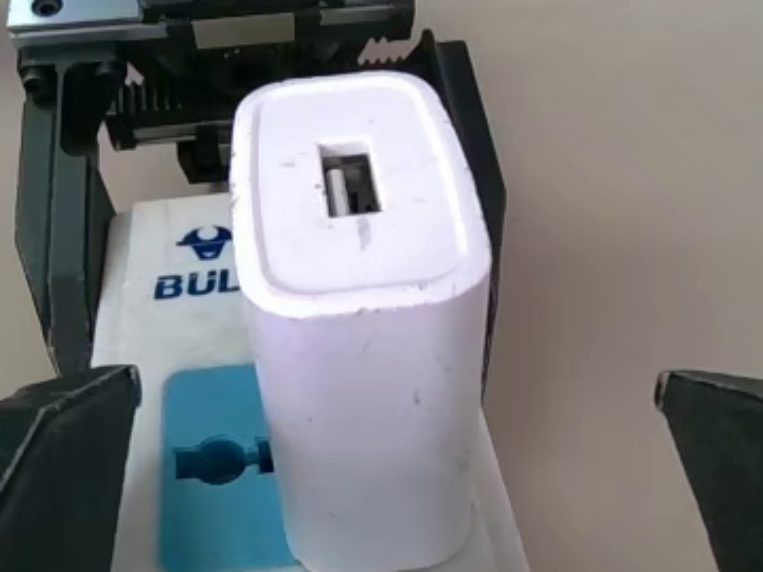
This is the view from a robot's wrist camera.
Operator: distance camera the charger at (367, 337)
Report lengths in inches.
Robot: Approx. 3.4 inches
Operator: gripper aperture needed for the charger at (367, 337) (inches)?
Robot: Approx. 1.0 inches
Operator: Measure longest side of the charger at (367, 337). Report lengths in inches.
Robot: Approx. 2.6 inches
